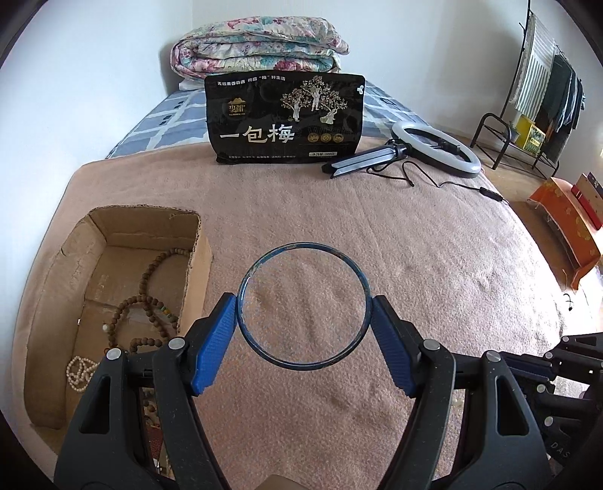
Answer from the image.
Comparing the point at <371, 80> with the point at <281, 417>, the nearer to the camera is the point at <281, 417>.
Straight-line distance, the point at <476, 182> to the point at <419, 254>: 332 mm.
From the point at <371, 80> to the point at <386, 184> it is 1357 mm.
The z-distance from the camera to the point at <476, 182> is 415 mm.
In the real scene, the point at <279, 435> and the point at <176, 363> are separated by 136 mm, point to point.
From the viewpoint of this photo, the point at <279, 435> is 133 mm away.
